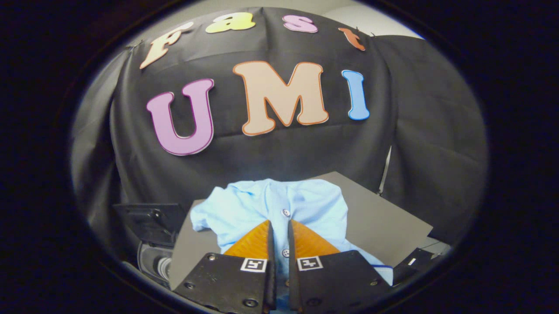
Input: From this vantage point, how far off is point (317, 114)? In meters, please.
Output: Around 0.504 meters.
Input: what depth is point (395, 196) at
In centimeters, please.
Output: Around 76.4 centimeters.
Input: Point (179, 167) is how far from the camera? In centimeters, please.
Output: Around 45.5 centimeters.
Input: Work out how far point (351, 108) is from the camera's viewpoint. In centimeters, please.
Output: Around 54.4 centimeters.
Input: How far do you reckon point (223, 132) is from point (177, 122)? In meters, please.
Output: Around 0.190 meters.
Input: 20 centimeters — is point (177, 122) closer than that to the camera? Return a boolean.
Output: False
